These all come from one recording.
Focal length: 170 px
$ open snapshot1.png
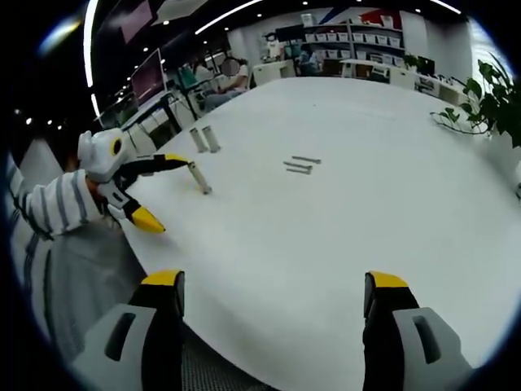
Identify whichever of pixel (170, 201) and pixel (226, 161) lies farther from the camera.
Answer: Pixel (226, 161)
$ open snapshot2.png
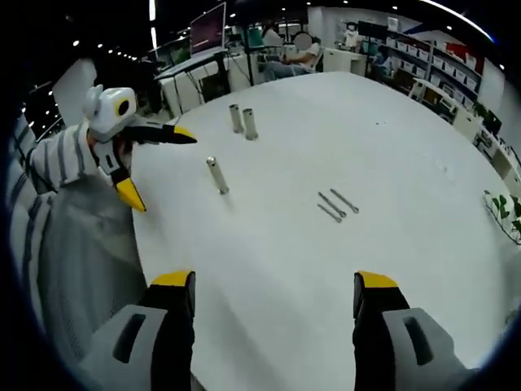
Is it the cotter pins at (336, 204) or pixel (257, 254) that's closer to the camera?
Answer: Pixel (257, 254)
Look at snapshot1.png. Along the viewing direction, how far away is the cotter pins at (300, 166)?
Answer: 11.0 inches
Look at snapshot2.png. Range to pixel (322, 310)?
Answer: 5.9 inches
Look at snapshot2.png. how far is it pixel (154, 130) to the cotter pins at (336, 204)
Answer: 12.0 inches
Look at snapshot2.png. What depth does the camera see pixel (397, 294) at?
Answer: 2.5 inches
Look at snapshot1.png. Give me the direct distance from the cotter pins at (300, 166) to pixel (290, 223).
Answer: 4.4 inches
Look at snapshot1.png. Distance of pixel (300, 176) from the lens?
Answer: 10.4 inches
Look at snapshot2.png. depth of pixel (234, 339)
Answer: 5.4 inches
